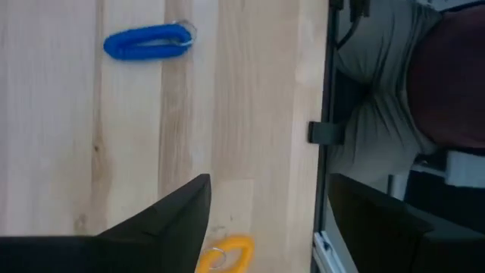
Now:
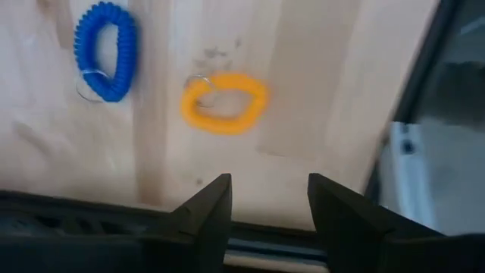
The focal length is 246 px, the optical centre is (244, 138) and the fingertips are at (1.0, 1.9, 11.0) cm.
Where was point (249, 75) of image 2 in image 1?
[241, 234]
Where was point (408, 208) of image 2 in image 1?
out of view
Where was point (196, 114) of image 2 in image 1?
out of view
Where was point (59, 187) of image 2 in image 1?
out of view
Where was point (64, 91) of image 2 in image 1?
out of view
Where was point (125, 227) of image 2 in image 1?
out of view
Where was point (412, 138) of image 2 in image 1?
[326, 240]
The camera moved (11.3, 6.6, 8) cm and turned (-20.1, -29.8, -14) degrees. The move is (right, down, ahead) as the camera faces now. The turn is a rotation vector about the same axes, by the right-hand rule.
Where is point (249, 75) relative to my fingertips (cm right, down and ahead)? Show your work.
Same point in image 1: (241, 234)
Lens distortion: small
Corrected for the turn = (241, 234) rotated by (20.1, 29.8, 14) degrees = (361, 160)
Parallax in x = 361 - 249 = 112 px
Pixels from centre = 361 - 244 = 117 px
Depth = (focal length * move right - pixels from centre * move ahead) / parallax = (246 * 11.3 - 117 * 8) / 112 = (2779.8 - 936) / 112 = 1843.8 / 112 = 16.5 cm
Right of the camera = (x - centre x) * depth / focal length = (249 - 244) * 16.5 / 246 = 0.3 cm
Down from the camera = (y - centre y) * depth / focal length = (75 - 138) * 16.5 / 246 = -4.2 cm
Offset = (right, down, depth) - fingertips = (0.3, -4.2, 16.5) - (1.0, 1.9, 11.0) = (-0.7, -6.1, 5.5) cm
Between the fingers? no
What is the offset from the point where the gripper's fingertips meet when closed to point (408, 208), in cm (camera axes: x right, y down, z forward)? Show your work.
Same point in image 1: out of view, so can't triangulate
Depth ≈ 15.5 cm
Right of the camera ≈ 10.5 cm
Down from the camera ≈ 4.4 cm
Offset = (right, down, depth) - fingertips = (10.5, 4.4, 15.5) - (1.0, 1.9, 11.0) = (9.5, 2.5, 4.5) cm
Between the fingers? no
